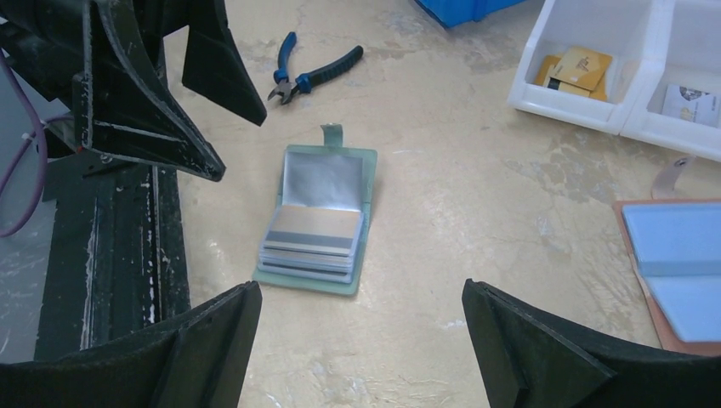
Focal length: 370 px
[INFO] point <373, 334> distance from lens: 33cm
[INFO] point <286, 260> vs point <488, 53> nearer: point <286, 260>
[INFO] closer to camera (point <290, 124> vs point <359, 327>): point <359, 327>
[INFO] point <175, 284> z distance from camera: 38cm
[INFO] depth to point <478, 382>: 30cm
